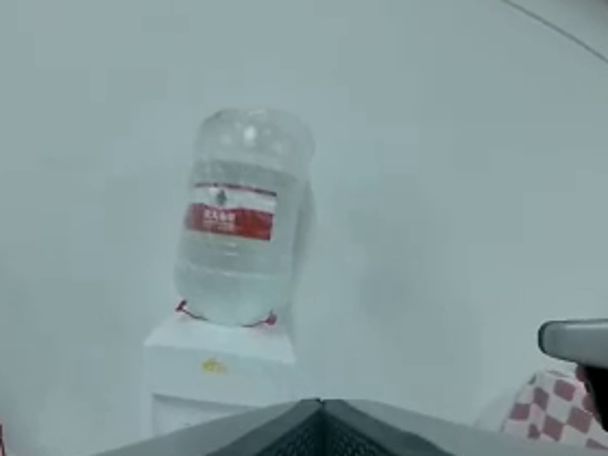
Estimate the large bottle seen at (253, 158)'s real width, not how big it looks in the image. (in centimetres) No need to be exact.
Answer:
22 cm
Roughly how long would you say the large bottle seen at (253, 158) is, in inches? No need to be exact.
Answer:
17 in
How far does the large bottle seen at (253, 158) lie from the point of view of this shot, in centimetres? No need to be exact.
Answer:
62 cm
